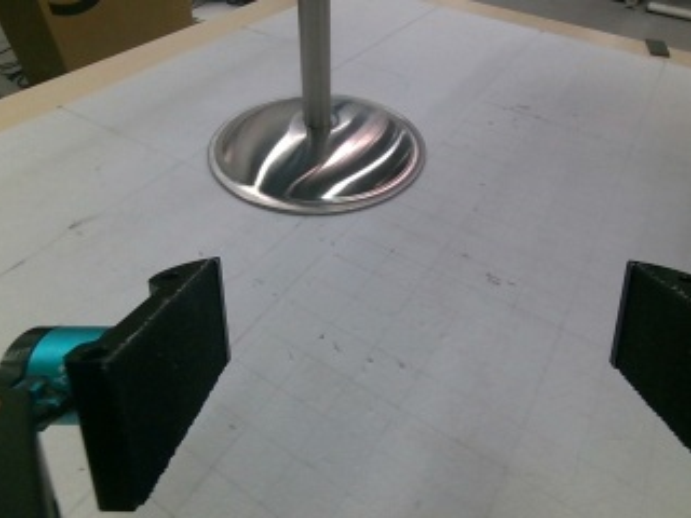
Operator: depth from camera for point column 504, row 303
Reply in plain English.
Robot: 23.5 cm, roughly.
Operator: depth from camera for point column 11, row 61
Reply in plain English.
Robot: 183.3 cm, roughly.
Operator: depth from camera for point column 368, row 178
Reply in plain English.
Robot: 30.0 cm, roughly.
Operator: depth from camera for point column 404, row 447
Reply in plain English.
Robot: 18.3 cm, roughly.
